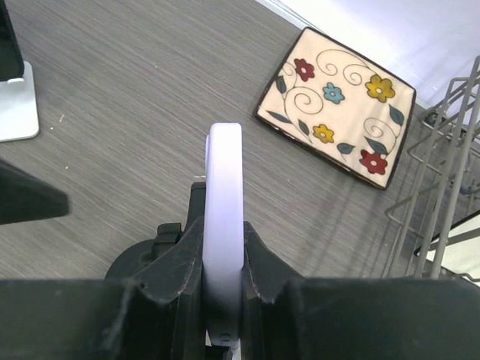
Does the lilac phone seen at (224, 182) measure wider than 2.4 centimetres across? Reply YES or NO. NO
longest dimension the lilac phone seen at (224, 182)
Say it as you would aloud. Eight centimetres
